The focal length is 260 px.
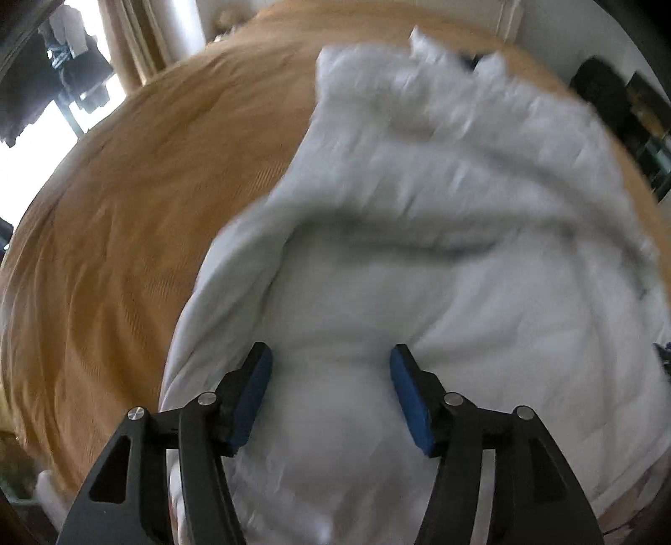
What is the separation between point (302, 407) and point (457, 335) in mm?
79

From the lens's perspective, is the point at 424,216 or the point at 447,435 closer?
the point at 447,435

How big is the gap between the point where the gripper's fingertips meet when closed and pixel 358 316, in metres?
0.025

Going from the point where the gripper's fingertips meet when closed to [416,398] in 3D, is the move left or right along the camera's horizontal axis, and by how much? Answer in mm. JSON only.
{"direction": "right", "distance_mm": 28}

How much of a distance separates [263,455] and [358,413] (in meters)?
0.046

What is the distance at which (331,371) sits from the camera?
0.109 metres

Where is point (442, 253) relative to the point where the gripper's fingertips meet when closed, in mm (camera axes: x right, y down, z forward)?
(59, -51, 2)

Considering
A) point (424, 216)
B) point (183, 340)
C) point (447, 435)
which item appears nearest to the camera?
point (447, 435)

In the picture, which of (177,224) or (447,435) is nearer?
(447,435)

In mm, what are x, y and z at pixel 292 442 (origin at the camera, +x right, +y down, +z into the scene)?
(-18, 67, 92)

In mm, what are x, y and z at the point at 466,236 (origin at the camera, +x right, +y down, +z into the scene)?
(75, -26, 132)

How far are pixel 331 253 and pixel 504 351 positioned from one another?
10.4cm

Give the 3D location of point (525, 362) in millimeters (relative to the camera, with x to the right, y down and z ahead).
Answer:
(100, 42, 103)

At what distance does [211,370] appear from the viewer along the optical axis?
9.8 centimetres

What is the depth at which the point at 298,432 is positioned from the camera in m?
0.094

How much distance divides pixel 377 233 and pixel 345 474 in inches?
4.67

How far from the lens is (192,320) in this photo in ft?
0.315

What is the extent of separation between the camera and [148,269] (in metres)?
0.133

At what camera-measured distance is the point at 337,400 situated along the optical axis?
101 millimetres

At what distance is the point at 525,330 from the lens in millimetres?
109

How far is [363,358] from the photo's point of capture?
0.112 m

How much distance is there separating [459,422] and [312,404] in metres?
0.061

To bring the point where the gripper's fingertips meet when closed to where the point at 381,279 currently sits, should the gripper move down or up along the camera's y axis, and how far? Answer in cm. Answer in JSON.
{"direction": "up", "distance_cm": 3.6}

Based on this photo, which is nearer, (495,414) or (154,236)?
(495,414)

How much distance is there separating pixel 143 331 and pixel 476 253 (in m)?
0.198

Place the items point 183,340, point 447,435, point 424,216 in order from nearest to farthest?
point 447,435
point 183,340
point 424,216

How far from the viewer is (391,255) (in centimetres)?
13.1
